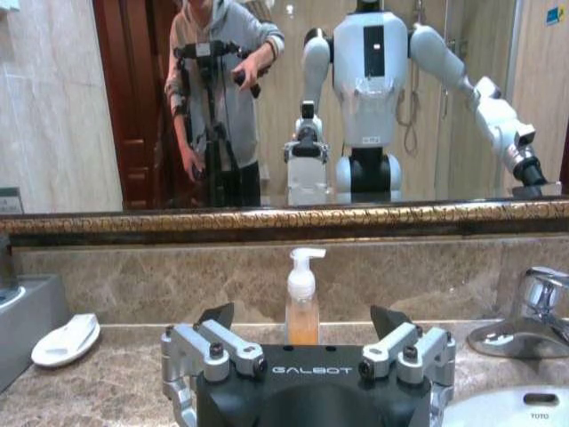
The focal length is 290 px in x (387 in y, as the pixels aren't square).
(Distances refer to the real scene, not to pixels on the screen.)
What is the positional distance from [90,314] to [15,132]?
1.653 feet

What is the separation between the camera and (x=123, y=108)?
1758mm

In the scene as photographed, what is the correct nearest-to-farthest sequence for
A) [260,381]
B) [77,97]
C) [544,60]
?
[260,381] → [77,97] → [544,60]

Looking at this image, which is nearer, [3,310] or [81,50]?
[3,310]

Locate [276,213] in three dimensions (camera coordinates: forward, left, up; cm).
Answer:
(51.6, 2.2, 0.3)

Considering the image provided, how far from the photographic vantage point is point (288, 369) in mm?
127

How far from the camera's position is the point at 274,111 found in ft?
9.207

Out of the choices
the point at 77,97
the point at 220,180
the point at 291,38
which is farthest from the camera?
the point at 291,38

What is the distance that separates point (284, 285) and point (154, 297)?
25.9 centimetres

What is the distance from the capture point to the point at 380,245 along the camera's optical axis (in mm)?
519

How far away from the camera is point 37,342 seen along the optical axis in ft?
1.695

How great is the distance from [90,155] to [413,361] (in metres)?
1.177

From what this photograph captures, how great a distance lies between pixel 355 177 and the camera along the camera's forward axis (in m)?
1.117

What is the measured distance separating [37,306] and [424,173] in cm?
281.7

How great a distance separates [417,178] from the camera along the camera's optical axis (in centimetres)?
270.8

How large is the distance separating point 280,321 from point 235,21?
1281 mm

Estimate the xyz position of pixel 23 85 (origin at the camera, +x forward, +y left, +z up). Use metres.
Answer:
(0.785, 0.723, 0.267)

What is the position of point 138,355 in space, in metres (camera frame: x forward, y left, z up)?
(0.509, 0.267, -0.185)

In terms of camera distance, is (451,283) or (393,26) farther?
(393,26)

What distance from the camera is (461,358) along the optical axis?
1.511ft

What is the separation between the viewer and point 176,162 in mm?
1830

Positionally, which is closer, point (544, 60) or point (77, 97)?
point (77, 97)

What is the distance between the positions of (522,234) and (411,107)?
238.8cm
